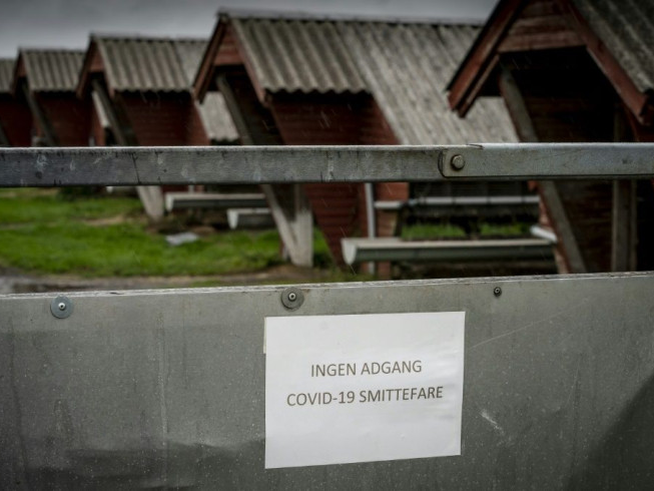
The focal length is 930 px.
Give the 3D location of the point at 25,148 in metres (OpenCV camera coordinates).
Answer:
(-0.72, -0.23, 2.21)

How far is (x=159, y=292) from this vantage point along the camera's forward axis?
7.48ft

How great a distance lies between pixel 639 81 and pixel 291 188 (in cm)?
894

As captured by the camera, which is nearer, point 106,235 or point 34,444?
point 34,444

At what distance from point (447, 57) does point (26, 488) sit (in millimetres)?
12566

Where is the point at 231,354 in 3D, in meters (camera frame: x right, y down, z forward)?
(-0.24, 0.27, 2.33)

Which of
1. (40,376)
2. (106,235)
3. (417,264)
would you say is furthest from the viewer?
(106,235)

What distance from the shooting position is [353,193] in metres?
13.8

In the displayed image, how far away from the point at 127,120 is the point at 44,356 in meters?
20.1

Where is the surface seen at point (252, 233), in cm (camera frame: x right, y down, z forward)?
(-151, -23, 1881)

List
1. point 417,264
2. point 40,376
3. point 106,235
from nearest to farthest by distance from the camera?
point 40,376 → point 417,264 → point 106,235

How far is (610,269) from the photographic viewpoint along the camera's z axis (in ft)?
28.2

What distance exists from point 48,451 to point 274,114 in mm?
10658

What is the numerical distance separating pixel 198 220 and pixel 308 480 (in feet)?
58.9

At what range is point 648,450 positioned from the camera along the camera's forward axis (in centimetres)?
266

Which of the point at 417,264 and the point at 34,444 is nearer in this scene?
the point at 34,444

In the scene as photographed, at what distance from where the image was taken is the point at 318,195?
13367 millimetres

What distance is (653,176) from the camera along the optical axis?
2463 mm

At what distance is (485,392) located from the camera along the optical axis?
2511mm

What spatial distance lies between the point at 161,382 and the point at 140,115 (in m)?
18.2

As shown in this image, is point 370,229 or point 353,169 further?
point 370,229

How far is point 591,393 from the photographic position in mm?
2598

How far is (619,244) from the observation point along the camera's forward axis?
326 inches
